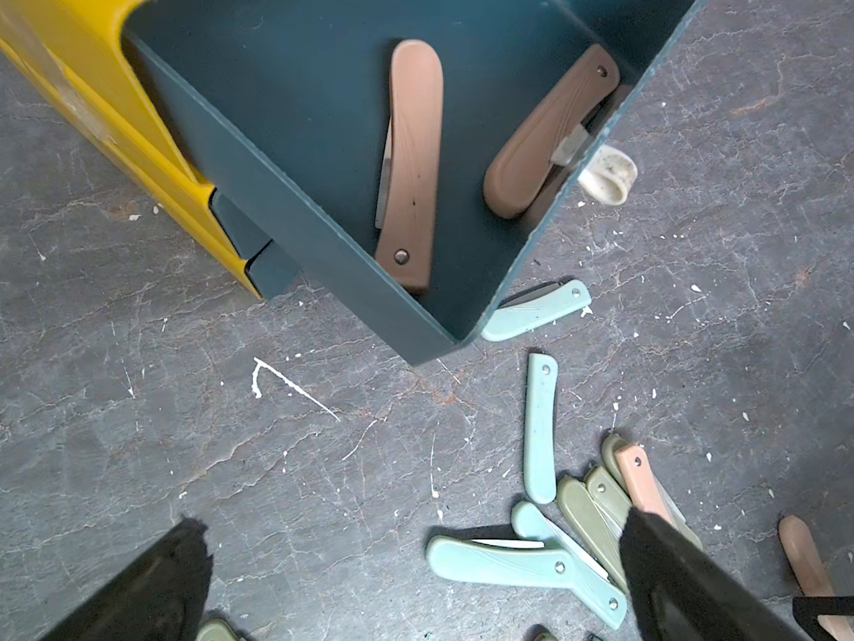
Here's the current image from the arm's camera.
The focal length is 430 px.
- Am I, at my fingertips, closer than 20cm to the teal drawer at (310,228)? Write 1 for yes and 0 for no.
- 1
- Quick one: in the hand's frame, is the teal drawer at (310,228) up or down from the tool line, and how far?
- up 5.3cm
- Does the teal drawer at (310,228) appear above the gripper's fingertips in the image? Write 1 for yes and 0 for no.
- 1
